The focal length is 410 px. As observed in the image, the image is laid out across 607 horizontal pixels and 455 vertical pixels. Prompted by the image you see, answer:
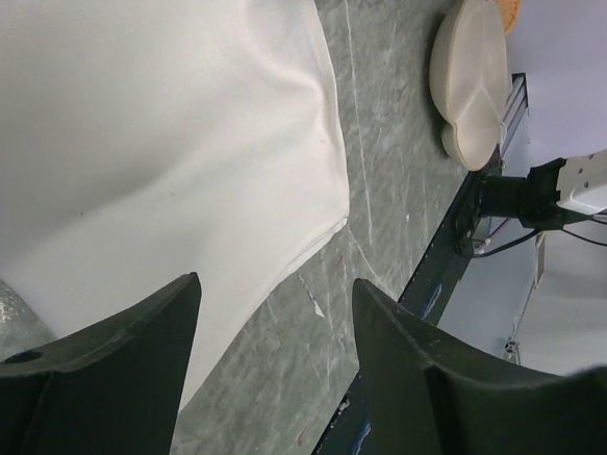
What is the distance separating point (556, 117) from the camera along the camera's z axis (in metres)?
0.79

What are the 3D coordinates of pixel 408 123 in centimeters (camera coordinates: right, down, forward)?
(11.7, -11.6, 46.2)

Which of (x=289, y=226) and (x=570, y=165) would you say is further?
(x=570, y=165)

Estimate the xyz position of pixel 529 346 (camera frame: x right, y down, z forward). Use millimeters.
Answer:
(739, 389, 1335)

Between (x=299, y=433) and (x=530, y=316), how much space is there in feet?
3.92

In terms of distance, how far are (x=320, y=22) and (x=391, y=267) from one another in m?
0.27

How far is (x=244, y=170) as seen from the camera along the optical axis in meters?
0.29

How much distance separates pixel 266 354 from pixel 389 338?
0.25 metres

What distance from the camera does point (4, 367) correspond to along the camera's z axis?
0.07 metres

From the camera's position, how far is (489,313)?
799 millimetres

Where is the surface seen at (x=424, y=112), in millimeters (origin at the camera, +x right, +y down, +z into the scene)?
(142, -135, 487)

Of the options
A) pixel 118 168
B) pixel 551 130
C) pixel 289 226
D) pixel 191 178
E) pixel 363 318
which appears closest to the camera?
pixel 363 318

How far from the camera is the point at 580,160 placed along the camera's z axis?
504mm

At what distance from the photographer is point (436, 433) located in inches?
2.54

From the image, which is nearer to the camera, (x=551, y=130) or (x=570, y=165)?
(x=570, y=165)

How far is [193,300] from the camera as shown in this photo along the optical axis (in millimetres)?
139

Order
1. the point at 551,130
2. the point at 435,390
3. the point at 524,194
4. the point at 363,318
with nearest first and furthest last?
the point at 435,390
the point at 363,318
the point at 524,194
the point at 551,130

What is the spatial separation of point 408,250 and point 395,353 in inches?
16.60

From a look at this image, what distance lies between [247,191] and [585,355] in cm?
141.8

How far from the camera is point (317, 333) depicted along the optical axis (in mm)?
377

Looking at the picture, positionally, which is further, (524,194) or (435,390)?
(524,194)

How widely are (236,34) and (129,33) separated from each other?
7.6 centimetres

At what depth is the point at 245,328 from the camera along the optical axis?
0.31m
